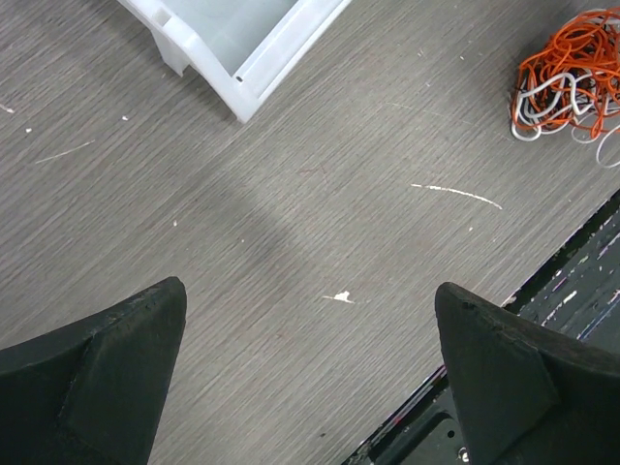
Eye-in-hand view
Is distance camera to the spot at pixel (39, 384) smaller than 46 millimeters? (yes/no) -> No.
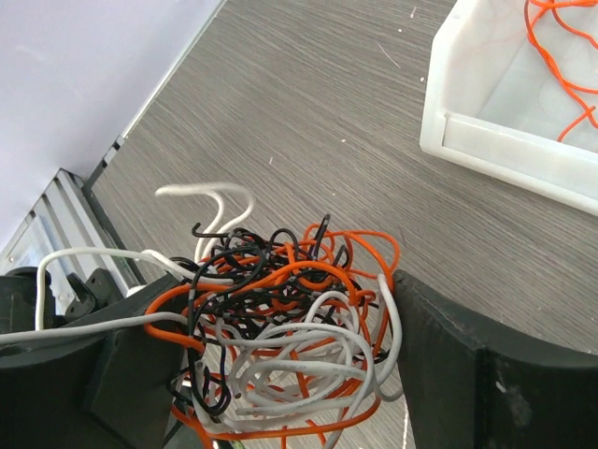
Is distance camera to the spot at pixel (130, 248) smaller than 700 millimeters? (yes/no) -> Yes.
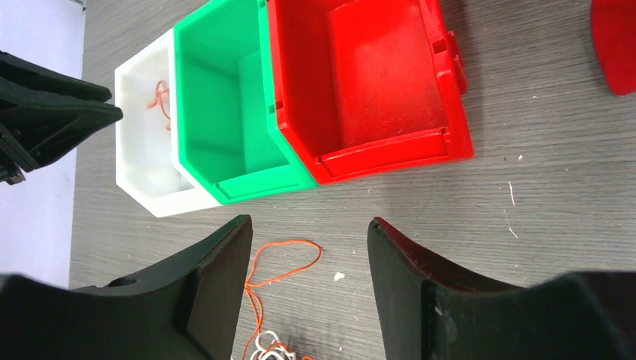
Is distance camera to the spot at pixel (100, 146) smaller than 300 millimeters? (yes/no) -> No.
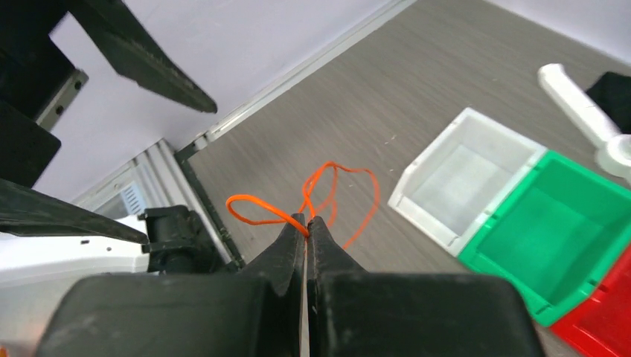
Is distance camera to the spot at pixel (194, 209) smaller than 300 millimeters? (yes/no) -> No.
